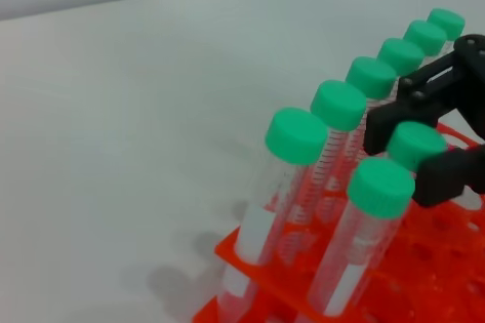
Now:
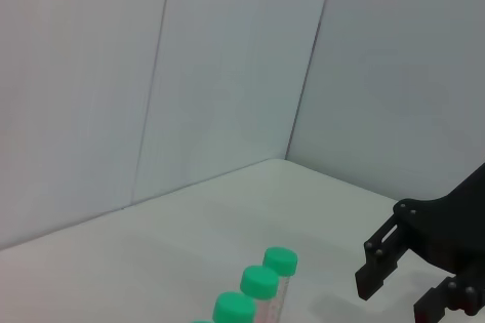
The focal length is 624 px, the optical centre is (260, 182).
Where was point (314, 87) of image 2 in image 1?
out of view
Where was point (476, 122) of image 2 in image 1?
out of view
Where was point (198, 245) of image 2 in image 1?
[336, 28]
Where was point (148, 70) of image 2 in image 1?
out of view
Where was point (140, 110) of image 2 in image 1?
out of view
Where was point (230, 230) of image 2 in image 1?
[368, 18]
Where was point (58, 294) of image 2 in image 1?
[203, 52]
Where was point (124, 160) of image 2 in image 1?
out of view
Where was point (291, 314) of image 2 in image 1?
hidden
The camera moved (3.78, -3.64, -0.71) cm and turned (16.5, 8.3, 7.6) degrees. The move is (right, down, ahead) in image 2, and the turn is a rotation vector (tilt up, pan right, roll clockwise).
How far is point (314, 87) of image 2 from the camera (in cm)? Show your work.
Same point in image 1: out of view, so can't triangulate
Estimated depth ≈ 97.7 cm
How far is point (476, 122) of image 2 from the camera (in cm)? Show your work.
Same point in image 1: out of view, so can't triangulate
Estimated depth ≈ 87.9 cm
